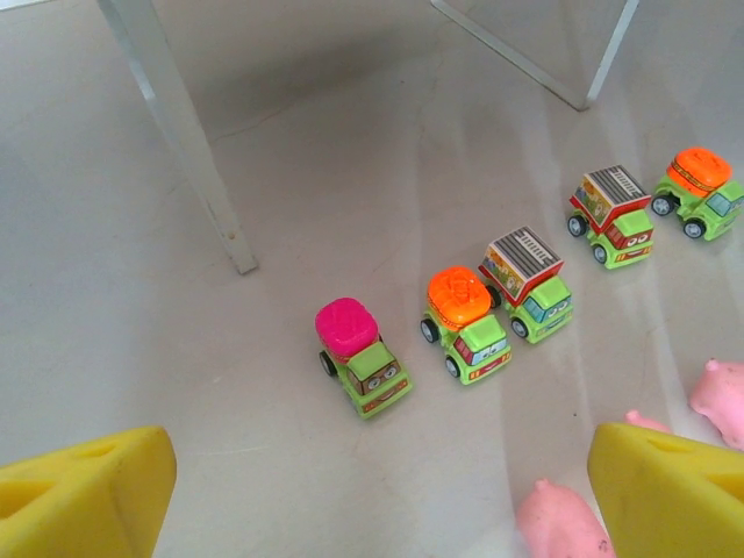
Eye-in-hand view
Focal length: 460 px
**Question:** Estimate the distance between the camera and the orange-topped truck seen at column 458, row 320.
**Answer:** 21.3 cm

**Question:** What's the physical length of the orange-topped truck seen at column 458, row 320?
**Answer:** 5.5 cm

